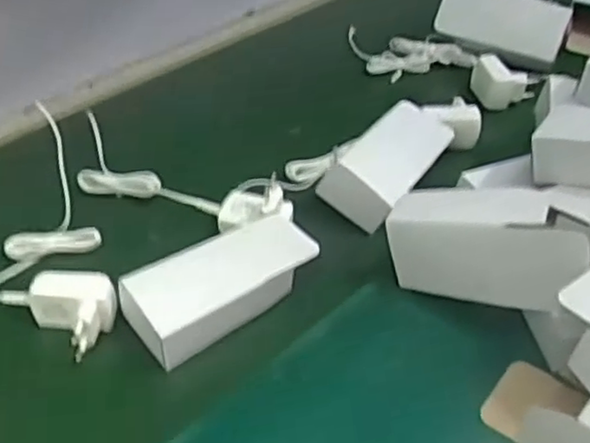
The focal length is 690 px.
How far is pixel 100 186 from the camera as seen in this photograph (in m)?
0.635

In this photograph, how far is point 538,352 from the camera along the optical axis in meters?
0.510

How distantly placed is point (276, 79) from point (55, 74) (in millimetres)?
273

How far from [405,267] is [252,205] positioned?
14.5 cm

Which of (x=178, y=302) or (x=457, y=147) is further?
(x=457, y=147)

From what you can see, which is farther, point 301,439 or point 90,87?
point 90,87

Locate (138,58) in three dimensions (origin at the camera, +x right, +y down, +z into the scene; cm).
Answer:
(-19.1, -19.8, 83.3)

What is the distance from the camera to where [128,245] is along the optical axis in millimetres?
623

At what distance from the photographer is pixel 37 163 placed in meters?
0.577

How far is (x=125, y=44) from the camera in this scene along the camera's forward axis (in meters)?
0.833

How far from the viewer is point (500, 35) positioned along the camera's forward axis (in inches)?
33.04

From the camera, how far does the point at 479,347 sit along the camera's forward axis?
506mm

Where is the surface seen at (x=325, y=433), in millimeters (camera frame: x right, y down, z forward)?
(20, 139, 450)

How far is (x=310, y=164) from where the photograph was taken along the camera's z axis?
2.180 ft

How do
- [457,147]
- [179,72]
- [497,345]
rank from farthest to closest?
1. [179,72]
2. [457,147]
3. [497,345]

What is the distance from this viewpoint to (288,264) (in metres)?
0.520

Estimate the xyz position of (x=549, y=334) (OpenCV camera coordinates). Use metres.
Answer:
(0.182, 0.081, 0.500)

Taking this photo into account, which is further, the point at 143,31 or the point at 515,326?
the point at 143,31

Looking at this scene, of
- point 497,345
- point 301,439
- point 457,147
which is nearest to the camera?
point 301,439

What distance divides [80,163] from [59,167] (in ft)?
0.279

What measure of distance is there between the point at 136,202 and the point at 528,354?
35.8cm

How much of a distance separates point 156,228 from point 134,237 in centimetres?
2.2

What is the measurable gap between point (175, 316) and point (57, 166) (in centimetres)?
19.0
